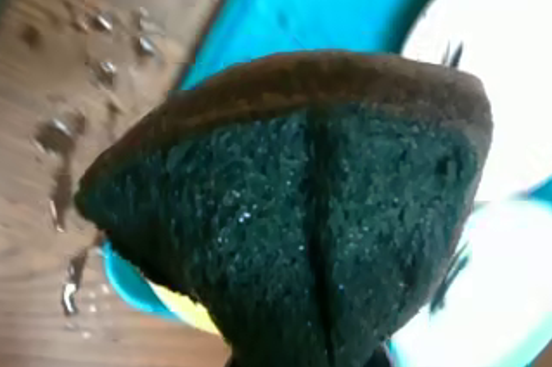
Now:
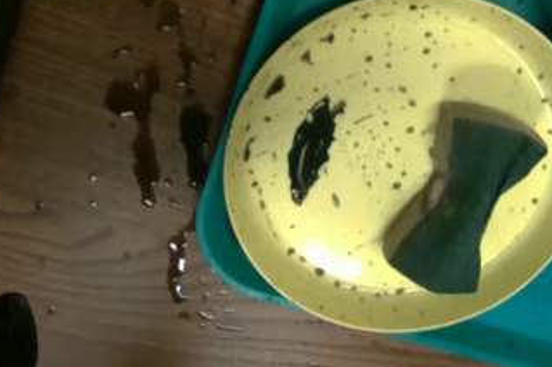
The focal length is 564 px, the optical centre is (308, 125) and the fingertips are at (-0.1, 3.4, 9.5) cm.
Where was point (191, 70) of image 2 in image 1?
[115, 119]
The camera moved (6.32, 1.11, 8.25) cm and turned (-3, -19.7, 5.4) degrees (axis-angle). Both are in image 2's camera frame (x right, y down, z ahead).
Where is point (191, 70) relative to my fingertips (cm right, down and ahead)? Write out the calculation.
Same point in image 1: (115, 119)
Lens distortion: small
With the camera's turn undone = (115, 119) rotated by (3, 19.7, -5.4) degrees = (315, 99)
Shift in x = 315 - 191 = 124 px
Pixels from centre = 315 - 308 = 7 px
Depth = (focal length × move right - pixels from centre × move ahead) / shift = (564 × 6.32 - 7 × 8.25) / 124 = (3564.48 - 57.75) / 124 = 3506.73 / 124 = 28.3 cm
Right of the camera = (x - centre x) × depth / focal length = (191 - 308) × 28.3 / 564 = -5.9 cm
Down from the camera = (y - centre y) × depth / focal length = (70 - 125) × 28.3 / 564 = -2.8 cm
From the fingertips = (right, down, depth) - fingertips = (-5.9, -2.8, 28.3) - (-0.1, 3.4, 9.5) = (-5.8, -6.2, 18.8) cm
Between the fingers? no
